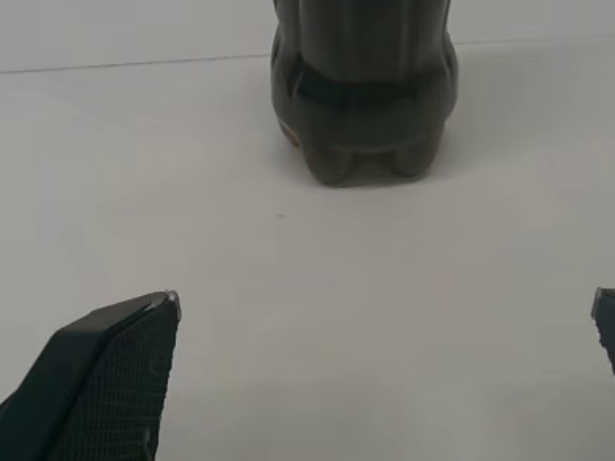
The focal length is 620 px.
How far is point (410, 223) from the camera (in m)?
0.203
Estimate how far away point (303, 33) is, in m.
0.178
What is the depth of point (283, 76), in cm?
19.3
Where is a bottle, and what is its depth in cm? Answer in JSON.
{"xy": [363, 47], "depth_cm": 17.6}
